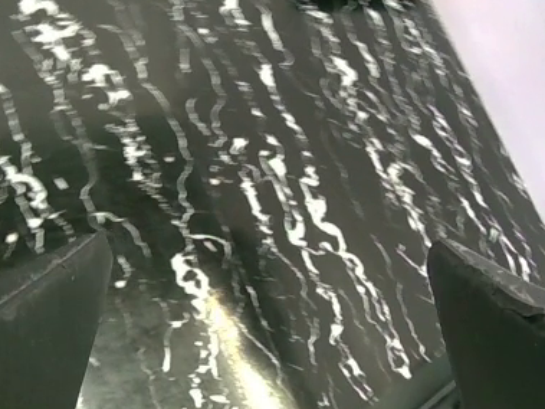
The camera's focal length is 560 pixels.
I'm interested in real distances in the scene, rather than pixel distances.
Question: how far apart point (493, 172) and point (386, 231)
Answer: 256 mm

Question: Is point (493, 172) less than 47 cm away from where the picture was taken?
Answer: no

